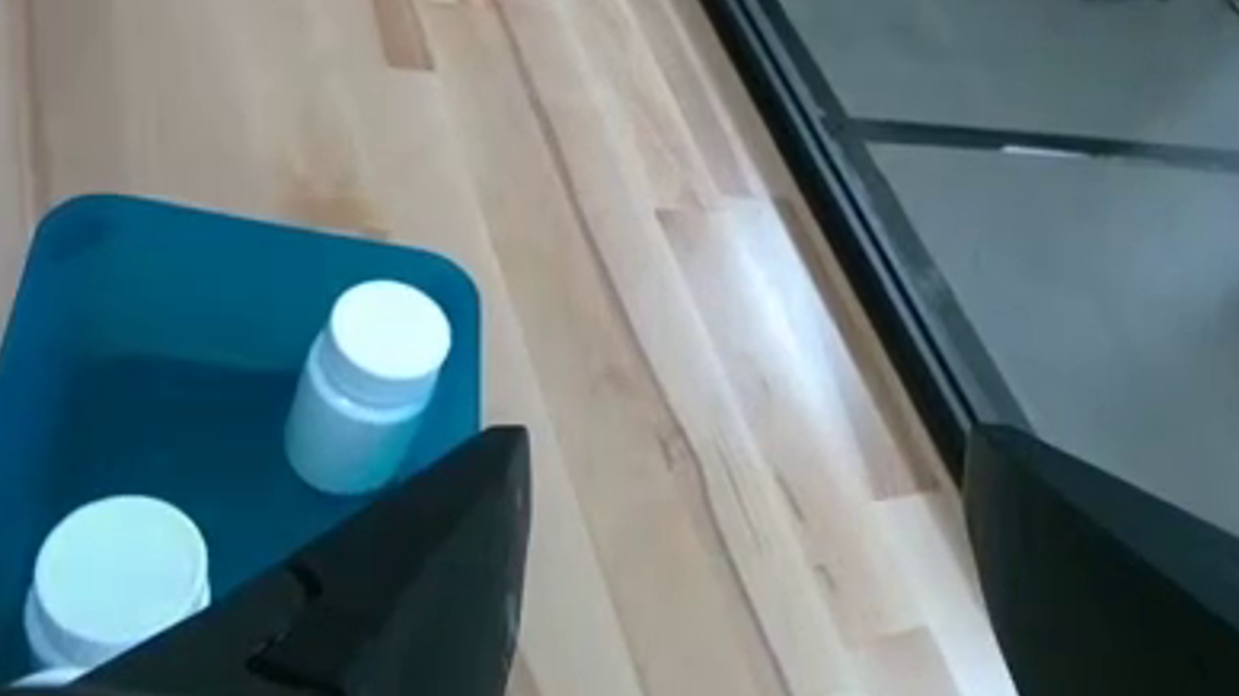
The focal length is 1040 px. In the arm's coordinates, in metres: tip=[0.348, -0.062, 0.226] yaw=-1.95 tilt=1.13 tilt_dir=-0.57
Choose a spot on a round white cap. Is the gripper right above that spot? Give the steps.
Round white cap: pixel (122, 585)
Spot straight below the gripper: below the picture
Error right in the picture ≈ -0.081 m
Error up in the picture ≈ 0.050 m
Picture right, in the arm's axes = (cos(yaw), sin(yaw)) = (cos(-1.95), sin(-1.95)) = (-0.370, -0.929)
Picture up, in the arm's axes = (-sin(yaw), cos(yaw)) = (0.929, -0.370)
Move = error right × picture right + error up × picture up = -0.081 × (-0.370, -0.929) + 0.050 × (0.929, -0.370) = (0.076, 0.057) m
New position = tip + move = (0.348, -0.062) + (0.076, 0.057) = (0.424, -0.005) m
Length of the move = √(0.076² + 0.057²) = 0.095 m
Lined up (within 0.02 m)? 0.095 ≥ 0.02, so no
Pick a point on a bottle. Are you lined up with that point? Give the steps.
Bottle: pixel (384, 340)
Spot straight below the gripper: below the picture
Error right in the picture ≈ -0.037 m
Error up in the picture ≈ 0.135 m
Picture right, in the arm's axes = (cos(yaw), sin(yaw)) = (cos(-1.95), sin(-1.95)) = (-0.370, -0.929)
Picture up, in the arm's axes = (-sin(yaw), cos(yaw)) = (0.929, -0.370)
Move = error right × picture right + error up × picture up = -0.037 × (-0.370, -0.929) + 0.135 × (0.929, -0.370) = (0.139, -0.016) m
New position = tip + move = (0.348, -0.062) + (0.139, -0.016) = (0.487, -0.078) m
Length of the move = √(0.139² + (-0.016)²) = 0.140 m
Lined up (within 0.02 m)? 0.140 ≥ 0.02, so no
